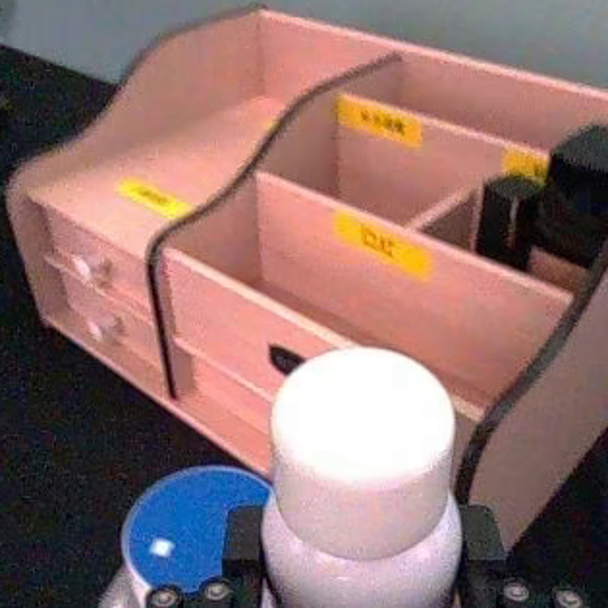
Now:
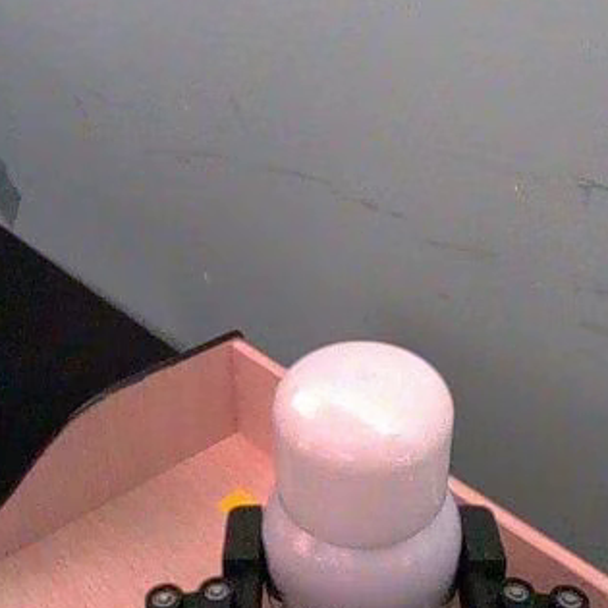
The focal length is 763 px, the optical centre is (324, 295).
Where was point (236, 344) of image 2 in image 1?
[263, 13]
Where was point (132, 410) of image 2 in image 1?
[190, 53]
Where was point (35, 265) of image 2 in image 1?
[37, 65]
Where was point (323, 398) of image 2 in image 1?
moved
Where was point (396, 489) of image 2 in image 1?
moved
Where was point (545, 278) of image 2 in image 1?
out of view
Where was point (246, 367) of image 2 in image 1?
[270, 31]
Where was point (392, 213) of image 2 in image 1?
out of view
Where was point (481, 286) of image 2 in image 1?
out of view
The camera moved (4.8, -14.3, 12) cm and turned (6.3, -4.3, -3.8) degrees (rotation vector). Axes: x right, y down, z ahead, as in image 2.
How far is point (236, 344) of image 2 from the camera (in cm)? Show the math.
In image 1: (263, 13)
Lens distortion: small
With the camera's turn undone = (263, 13) rotated by (-6.3, 4.3, 3.8) degrees = (337, 104)
Disparity in y = 104 - 344 = -240 px
Pixels from centre = 104 - 295 = -191 px
Depth = (focal length × move down - pixels from centre × move ahead) / disparity = (763 × (-14.3) - (-191) × 12) / (-240) = (-10910.9 - (-2292)) / (-240) = -8618.9 / (-240) = 35.9 cm
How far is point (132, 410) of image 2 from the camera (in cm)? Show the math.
In image 1: (190, 53)
Lens distortion: small
With the camera's turn undone = (190, 53) rotated by (-6.3, 4.3, 3.8) degrees = (264, 138)
Disparity in y = 138 - 410 = -272 px
Pixels from centre = 138 - 295 = -157 px
Depth = (focal length × move down - pixels from centre × move ahead) / disparity = (763 × (-14.3) - (-157) × 12) / (-272) = (-10910.9 - (-1884)) / (-272) = -9026.9 / (-272) = 33.2 cm
